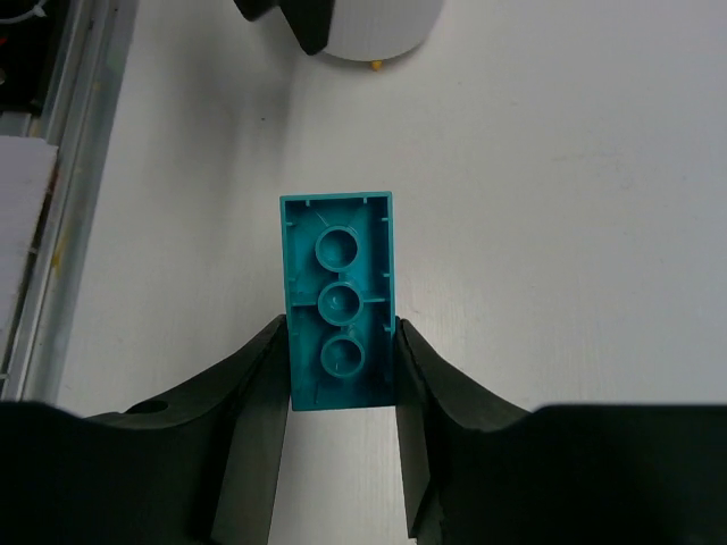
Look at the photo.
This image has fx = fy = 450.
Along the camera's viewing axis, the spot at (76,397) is 12.4 inches out.
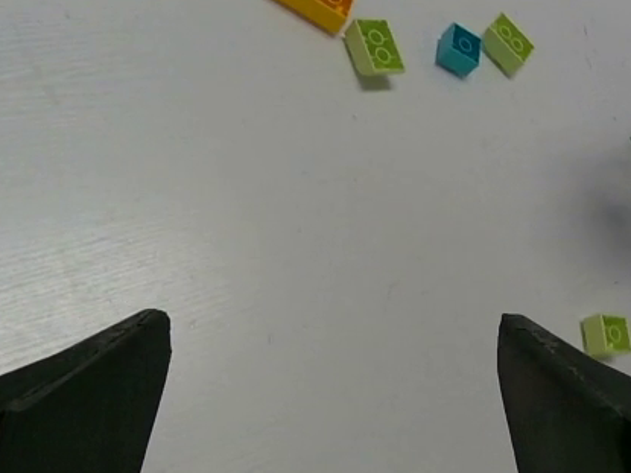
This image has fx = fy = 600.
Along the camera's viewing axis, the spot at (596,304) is 20.0 inches out.
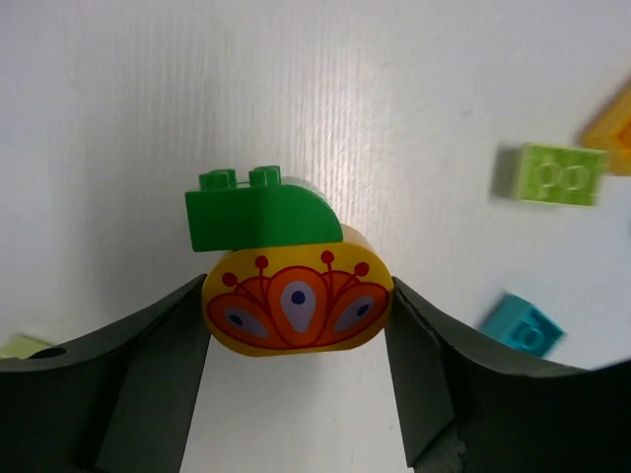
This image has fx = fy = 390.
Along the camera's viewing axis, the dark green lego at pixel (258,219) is 4.7 inches out.
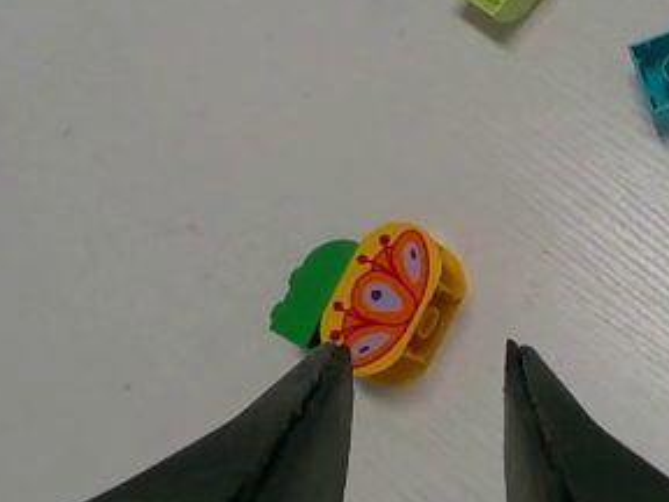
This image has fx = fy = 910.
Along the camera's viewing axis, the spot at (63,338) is 18.2 inches out.
